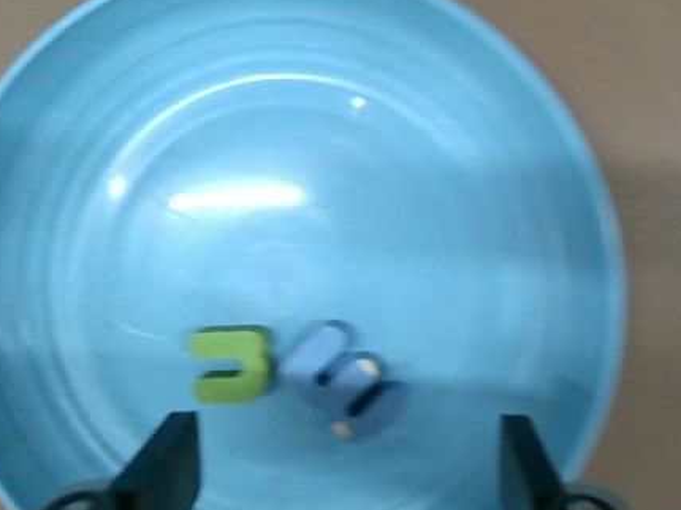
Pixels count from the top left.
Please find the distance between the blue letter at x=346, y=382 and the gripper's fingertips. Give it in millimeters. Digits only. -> 29
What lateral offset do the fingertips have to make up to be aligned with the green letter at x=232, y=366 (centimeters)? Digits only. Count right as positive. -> -4
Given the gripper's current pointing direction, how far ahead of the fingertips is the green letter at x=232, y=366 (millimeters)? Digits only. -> 32
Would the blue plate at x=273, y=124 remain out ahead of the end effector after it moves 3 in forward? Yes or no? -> No.
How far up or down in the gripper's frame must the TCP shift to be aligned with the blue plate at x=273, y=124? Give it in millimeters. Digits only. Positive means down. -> -91
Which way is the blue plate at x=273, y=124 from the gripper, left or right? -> left
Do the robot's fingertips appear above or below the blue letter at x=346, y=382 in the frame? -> Below.
